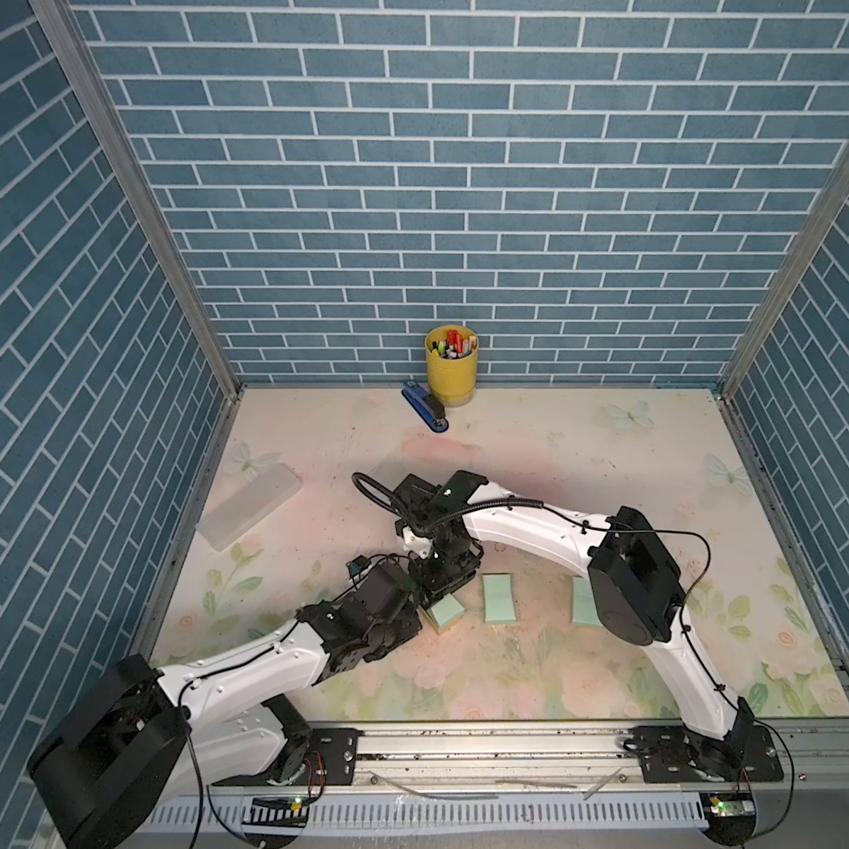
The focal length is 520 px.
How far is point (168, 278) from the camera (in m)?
1.004
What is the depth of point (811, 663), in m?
0.848
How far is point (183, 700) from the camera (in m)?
0.450
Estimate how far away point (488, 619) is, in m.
0.862
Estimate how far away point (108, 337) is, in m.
0.841
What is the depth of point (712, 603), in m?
0.908
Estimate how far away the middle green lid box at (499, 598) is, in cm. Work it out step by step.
Actual size ≈ 8.6 cm
Opposite edges: (499, 572), (499, 623)
Size in the image = 623 − 572 = 51 px
Distance = focal length × actual size / size in the image = 520 × 8.6 / 51 = 87.7 cm
